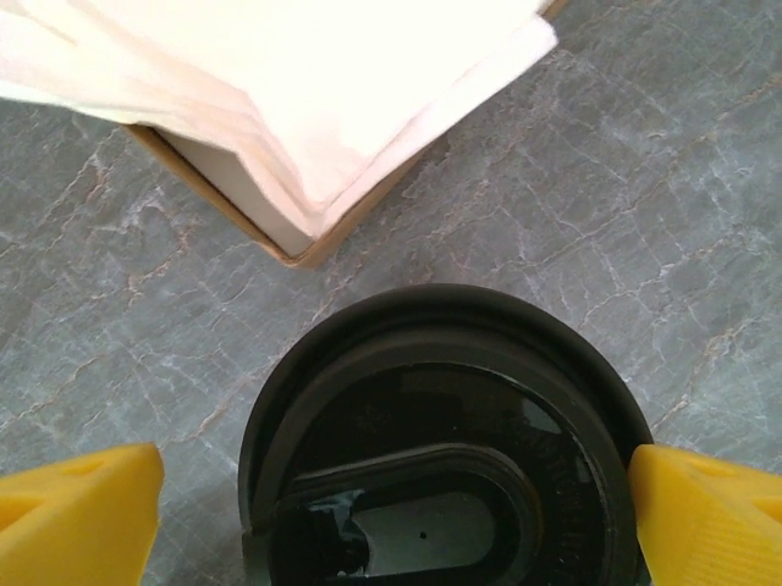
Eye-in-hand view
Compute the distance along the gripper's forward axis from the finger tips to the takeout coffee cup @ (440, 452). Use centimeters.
0.5 centimeters
